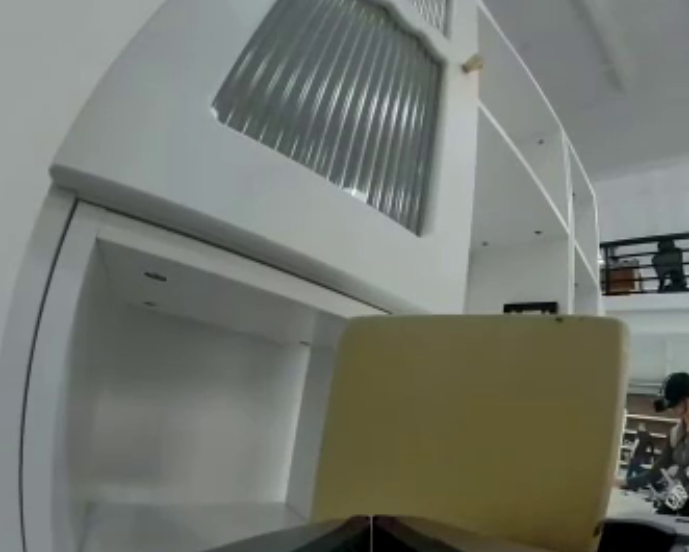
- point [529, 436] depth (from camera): 4.0in
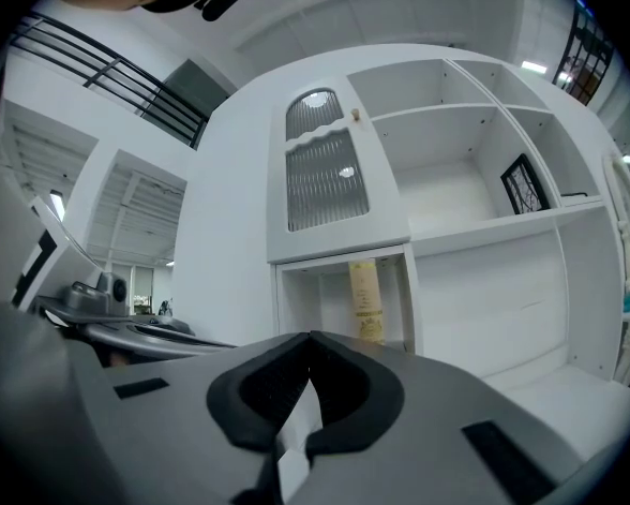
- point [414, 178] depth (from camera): 19.8in
